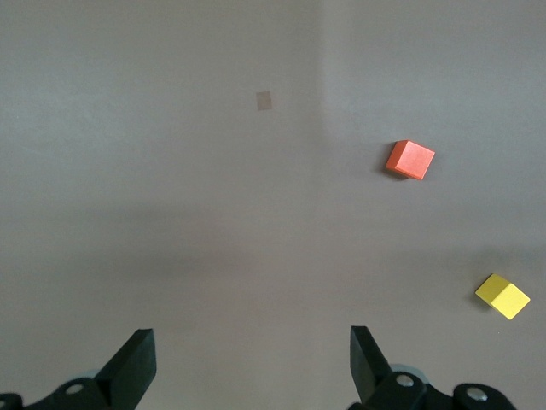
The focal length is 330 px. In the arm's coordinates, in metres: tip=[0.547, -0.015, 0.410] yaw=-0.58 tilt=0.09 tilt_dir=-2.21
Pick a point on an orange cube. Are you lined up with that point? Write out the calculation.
Orange cube: pixel (410, 158)
Going straight down, the gripper lands at: (271, 202)
Gap right in the image ≈ 0.222 m
Gap up in the image ≈ 0.074 m
Image right, in the arm's axes = (cos(yaw), sin(yaw)) = (cos(-0.58), sin(-0.58)) = (0.836, -0.548)
Image up, in the arm's axes = (-sin(yaw), cos(yaw)) = (0.548, 0.836)
Move = gap right * image right + gap up * image up = 0.222 * (0.836, -0.548) + 0.074 * (0.548, 0.836) = (0.226, -0.060) m
Goal = tip + move = (0.547, -0.015) + (0.226, -0.060) = (0.773, -0.075) m
Distance to move = sqrt(0.226^2 + (-0.060)^2) = 0.234 m
Lined up (within 0.02 m)? 0.234 >= 0.02, so no
